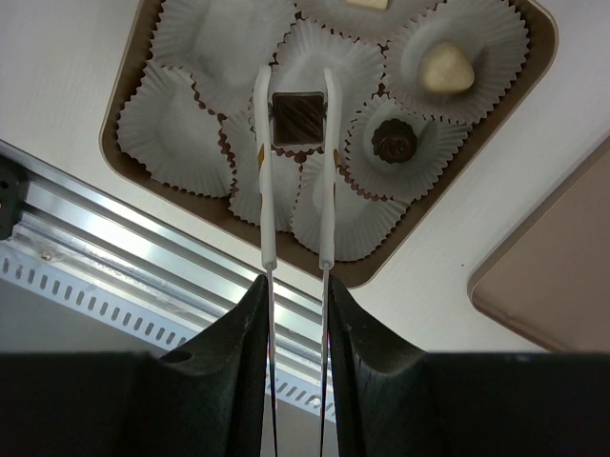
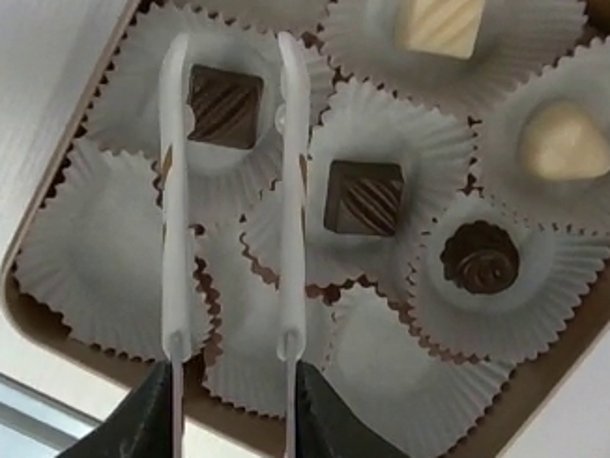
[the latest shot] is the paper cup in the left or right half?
Left.
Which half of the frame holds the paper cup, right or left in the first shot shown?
Right.
